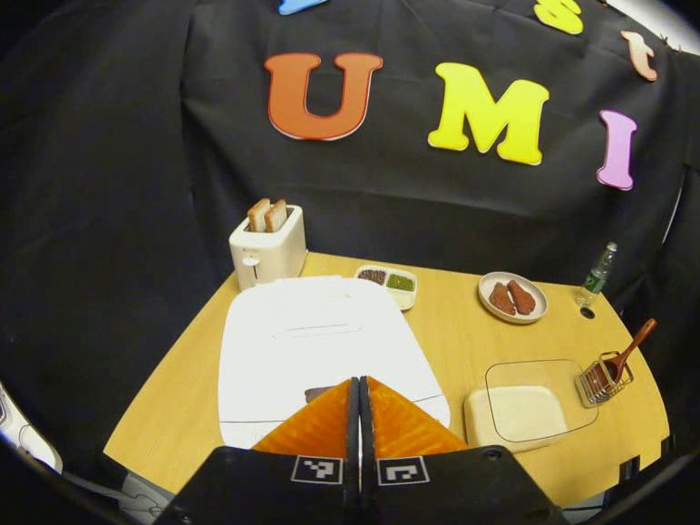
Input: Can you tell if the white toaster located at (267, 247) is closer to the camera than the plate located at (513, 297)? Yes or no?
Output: yes
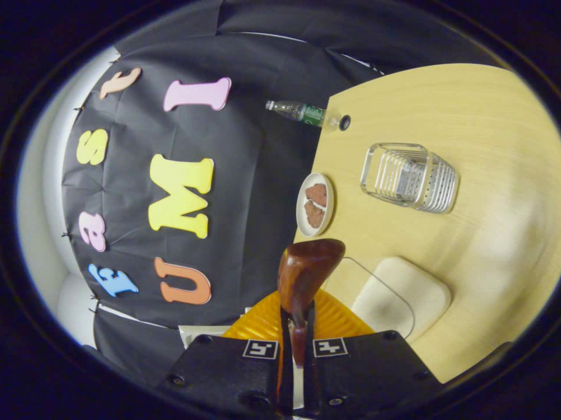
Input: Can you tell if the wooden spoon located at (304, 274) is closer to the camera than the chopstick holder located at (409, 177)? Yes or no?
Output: yes
